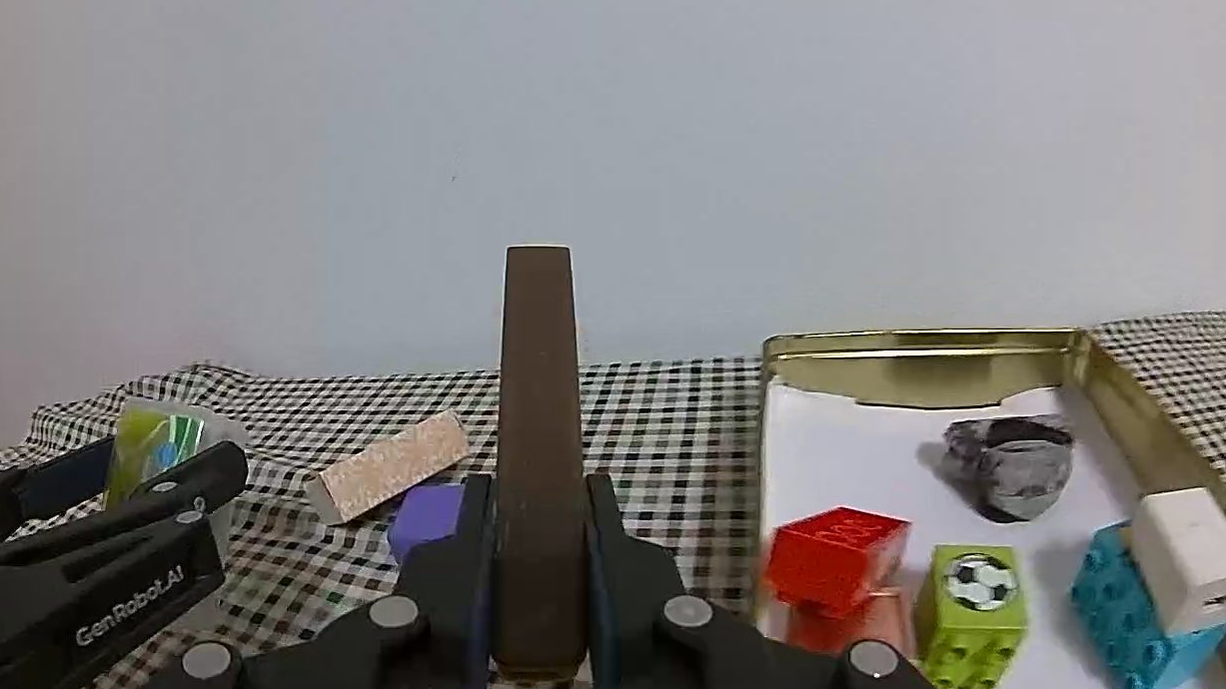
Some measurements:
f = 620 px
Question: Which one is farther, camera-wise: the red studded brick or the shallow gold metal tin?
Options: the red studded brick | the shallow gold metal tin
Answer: the shallow gold metal tin

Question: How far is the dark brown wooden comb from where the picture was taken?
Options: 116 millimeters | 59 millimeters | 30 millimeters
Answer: 116 millimeters

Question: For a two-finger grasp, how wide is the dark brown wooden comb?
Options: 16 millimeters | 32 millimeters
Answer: 16 millimeters

